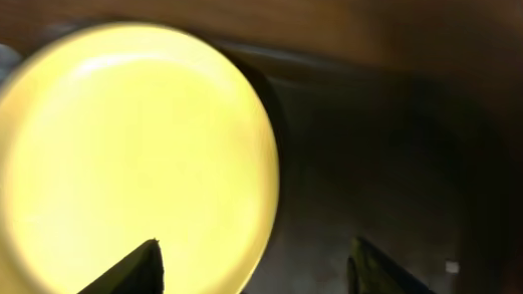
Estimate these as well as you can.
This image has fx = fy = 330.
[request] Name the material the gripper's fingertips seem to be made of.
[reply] Probably plastic or rubber
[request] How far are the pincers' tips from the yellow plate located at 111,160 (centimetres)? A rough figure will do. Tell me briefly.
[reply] The gap is 15 centimeters.
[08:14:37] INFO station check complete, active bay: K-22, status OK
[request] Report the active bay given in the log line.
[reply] The active bay is K-22.
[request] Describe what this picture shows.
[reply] A blurry close-up shows a pale yellow, round, plate-like object on a dark surface, with two black gripper fingertips at the bottom edge and a brown area behind.
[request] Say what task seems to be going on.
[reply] Possibly picking up or placing a plate
